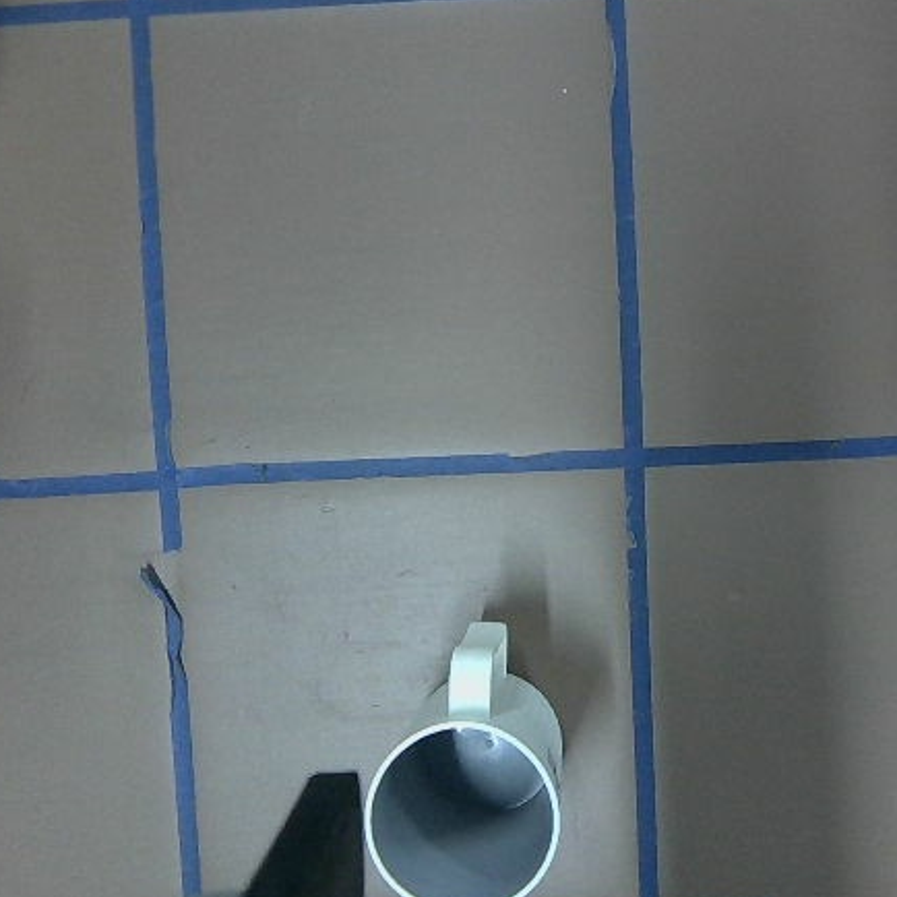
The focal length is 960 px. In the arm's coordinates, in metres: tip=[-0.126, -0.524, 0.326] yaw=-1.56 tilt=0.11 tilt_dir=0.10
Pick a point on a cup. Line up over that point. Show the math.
Cup: pixel (464, 809)
Going straight down, the gripper lands at: (609, 561)
Offset right in the image ≈ -0.076 m
Offset up in the image ≈ -0.122 m
Image right, in the arm's axes = (cos(yaw), sin(yaw)) = (cos(-1.56), sin(-1.56)) = (0.011, -1.000)
Image up, in the arm's axes = (-sin(yaw), cos(yaw)) = (1.000, 0.011)
Move = offset right × image right + offset up × image up = -0.076 × (0.011, -1.000) + (-0.122) × (1.000, 0.011) = (-0.123, 0.075) m
New position = tip + move = (-0.126, -0.524) + (-0.123, 0.075) = (-0.249, -0.449) m
Length of the move = √((-0.123)² + 0.075²) = 0.144 m
Lined up before the move (within 0.02 m)? 0.144 ≥ 0.02, so no
